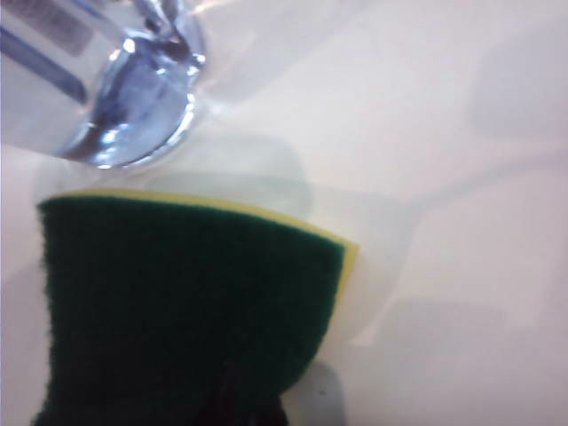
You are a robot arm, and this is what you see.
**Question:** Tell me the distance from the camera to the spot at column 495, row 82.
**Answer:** 0.105 m.

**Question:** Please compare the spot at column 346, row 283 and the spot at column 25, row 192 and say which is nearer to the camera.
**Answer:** The spot at column 346, row 283.

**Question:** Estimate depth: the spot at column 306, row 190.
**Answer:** 0.113 m.

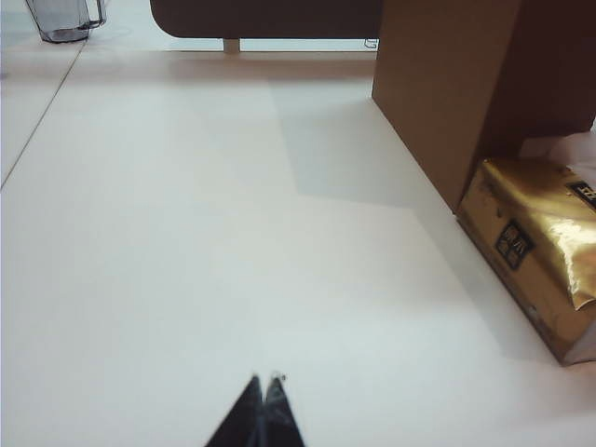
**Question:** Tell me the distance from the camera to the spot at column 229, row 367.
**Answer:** 0.229 m.

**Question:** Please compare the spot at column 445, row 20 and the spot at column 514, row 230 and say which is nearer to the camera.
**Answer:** The spot at column 514, row 230.

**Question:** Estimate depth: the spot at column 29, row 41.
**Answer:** 0.594 m.

